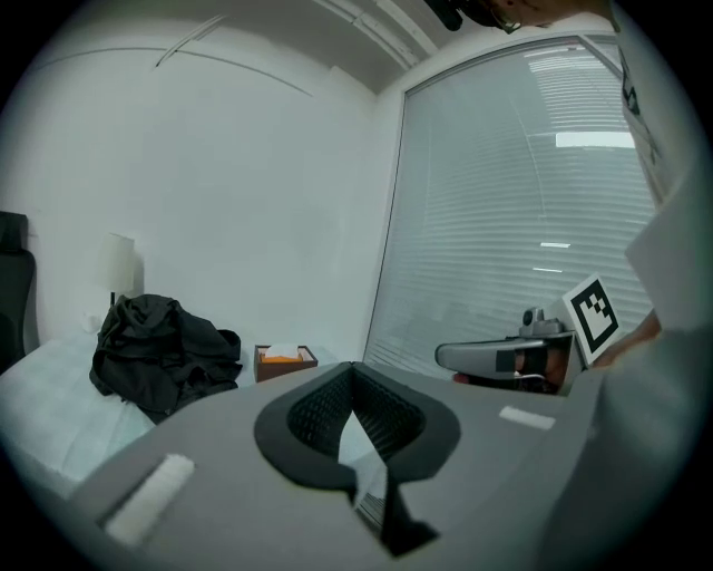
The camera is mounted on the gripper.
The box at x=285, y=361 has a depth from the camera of 48 cm.
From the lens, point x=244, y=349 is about 64 cm away.
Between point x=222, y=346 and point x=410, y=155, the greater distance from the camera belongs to point x=410, y=155.
